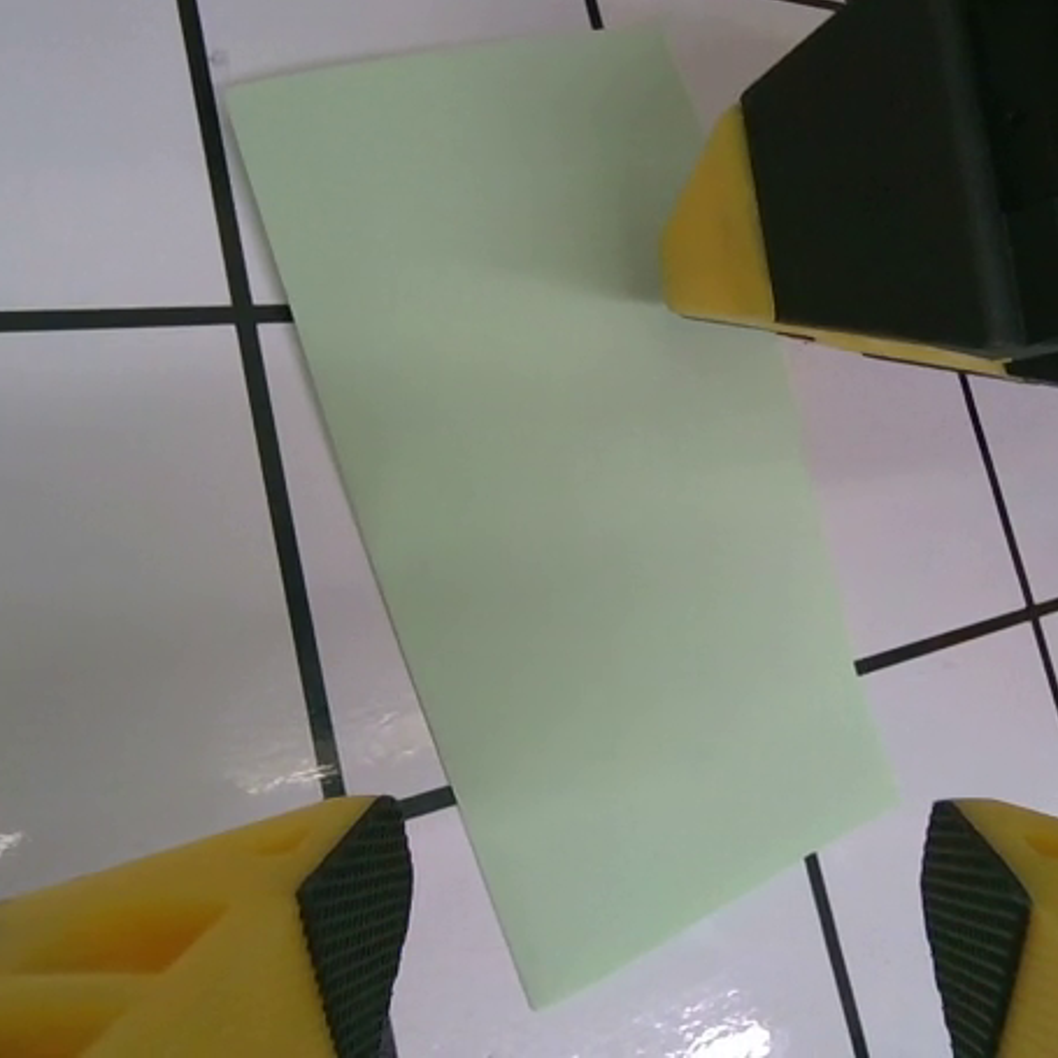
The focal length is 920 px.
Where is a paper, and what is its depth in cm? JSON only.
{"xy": [554, 570], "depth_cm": 19.9}
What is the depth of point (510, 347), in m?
0.207
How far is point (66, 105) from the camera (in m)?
0.173
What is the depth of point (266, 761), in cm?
16.3
